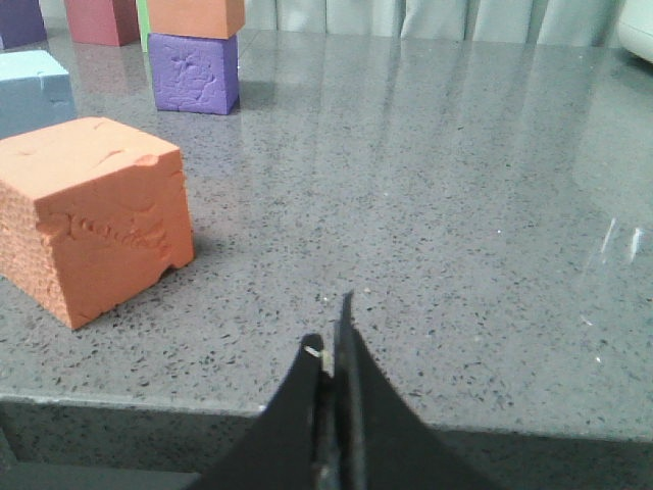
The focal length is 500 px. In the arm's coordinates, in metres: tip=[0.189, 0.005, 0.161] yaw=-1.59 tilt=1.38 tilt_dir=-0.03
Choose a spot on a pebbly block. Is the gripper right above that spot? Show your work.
Pebbly block: at (31, 69)
Where the gripper would land: below the image
Error right in the image ≈ -0.174 m
Error up in the image ≈ 0.222 m
Image right, in the arm's axes = (cos(yaw), sin(yaw)) = (cos(-1.59), sin(-1.59)) = (-0.019, -1.000)
Image up, in the arm's axes = (-sin(yaw), cos(yaw)) = (1.000, -0.019)
Move = error right × image right + error up × image up = -0.174 × (-0.019, -1.000) + 0.222 × (1.000, -0.019) = (0.225, 0.170) m
New position = tip + move = (0.189, 0.005) + (0.225, 0.170) = (0.414, 0.175) m
Distance to move = √(0.225² + 0.170²) = 0.282 m
Lined up (within 0.02 m)? 0.282 ≥ 0.02, so no
